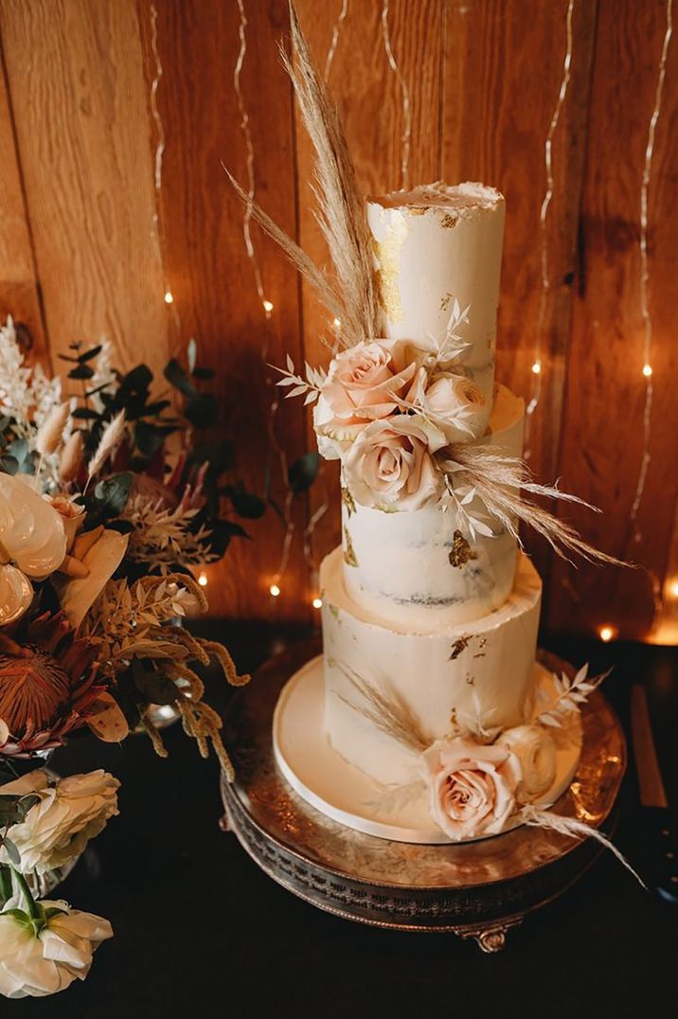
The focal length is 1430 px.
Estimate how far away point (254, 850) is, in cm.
138.7
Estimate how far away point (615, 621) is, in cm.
171.1
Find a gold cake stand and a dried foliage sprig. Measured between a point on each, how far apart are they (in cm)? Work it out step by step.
Gold cake stand: at (411, 868), depth ≈ 131.6 cm
Dried foliage sprig: at (509, 501), depth ≈ 121.7 cm
Offset across the image ≈ 34.7 cm
Depth offset = 131.6 - 121.7 = 9.9 cm
Distance = √(offset across the image² + depth offset²) = √(34.7² + 9.9²) = 36.1 cm
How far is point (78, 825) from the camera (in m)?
1.201
